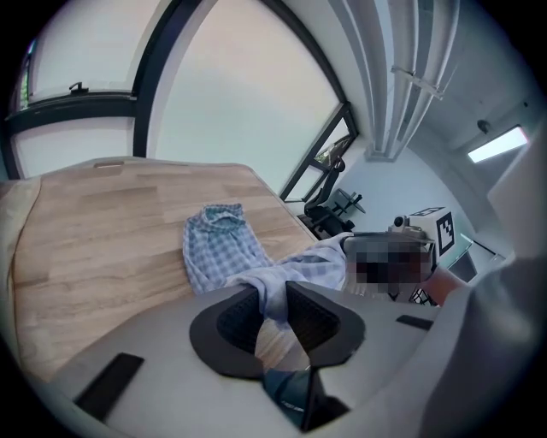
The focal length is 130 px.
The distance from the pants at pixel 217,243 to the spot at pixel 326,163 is 99 in.
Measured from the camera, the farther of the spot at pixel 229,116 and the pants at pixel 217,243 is the spot at pixel 229,116.
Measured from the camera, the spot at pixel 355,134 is 71 in away.
